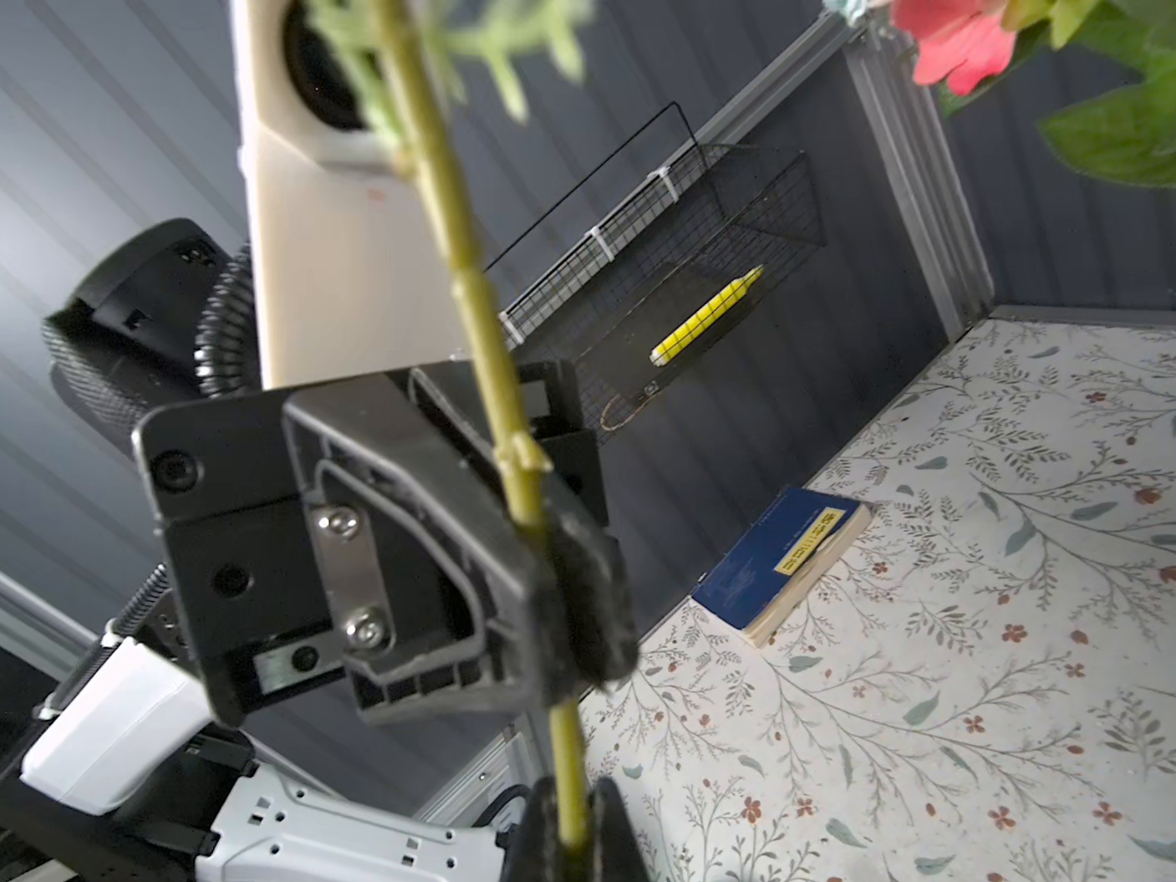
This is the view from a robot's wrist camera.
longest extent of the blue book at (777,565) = 18.6 centimeters
